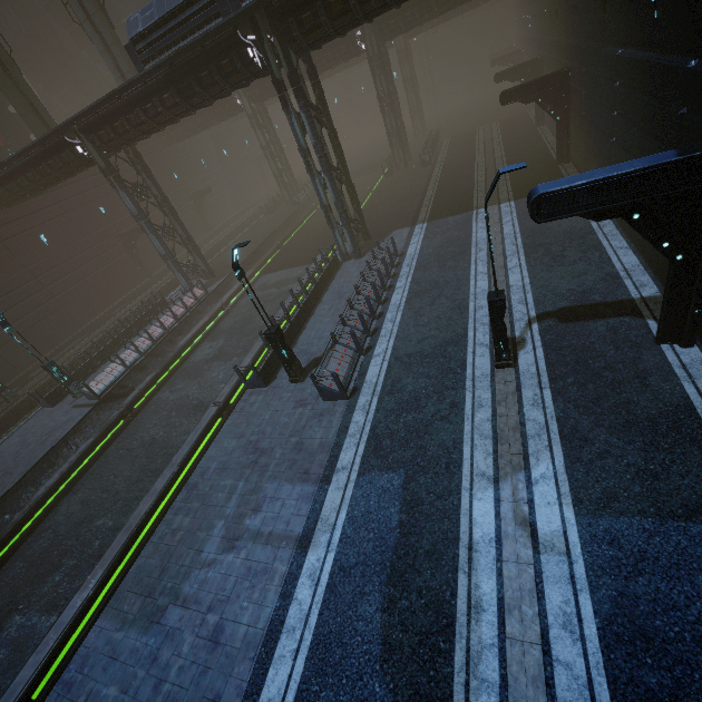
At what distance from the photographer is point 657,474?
736 cm

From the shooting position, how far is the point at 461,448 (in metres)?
9.36

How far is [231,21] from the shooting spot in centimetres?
1527

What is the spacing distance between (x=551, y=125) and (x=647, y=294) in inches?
1008

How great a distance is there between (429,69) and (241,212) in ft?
129

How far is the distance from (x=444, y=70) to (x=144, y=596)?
7698cm

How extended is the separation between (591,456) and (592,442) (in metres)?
0.38

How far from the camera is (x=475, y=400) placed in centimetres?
1043

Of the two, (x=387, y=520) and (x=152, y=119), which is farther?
(x=152, y=119)

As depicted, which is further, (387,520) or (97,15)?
(97,15)

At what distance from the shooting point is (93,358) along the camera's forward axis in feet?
74.4

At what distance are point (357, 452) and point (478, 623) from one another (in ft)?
16.1

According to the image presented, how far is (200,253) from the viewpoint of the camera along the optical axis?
2829cm

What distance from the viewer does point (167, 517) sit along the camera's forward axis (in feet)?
36.0

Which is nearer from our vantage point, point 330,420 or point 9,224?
point 330,420

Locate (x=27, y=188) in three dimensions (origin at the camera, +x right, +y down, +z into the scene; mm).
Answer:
(-22817, -11416, 25015)

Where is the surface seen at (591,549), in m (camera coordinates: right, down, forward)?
(4.54, 3.76, 6.76)

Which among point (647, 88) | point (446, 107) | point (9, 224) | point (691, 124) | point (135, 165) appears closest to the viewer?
point (691, 124)

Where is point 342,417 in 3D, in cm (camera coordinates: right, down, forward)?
(-28, 219, 1177)

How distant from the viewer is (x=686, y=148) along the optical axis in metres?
7.17

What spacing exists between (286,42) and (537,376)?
17745 mm

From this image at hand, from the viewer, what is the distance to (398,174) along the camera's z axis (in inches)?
1401

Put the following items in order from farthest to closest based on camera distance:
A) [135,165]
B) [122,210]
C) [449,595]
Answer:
[122,210] → [135,165] → [449,595]
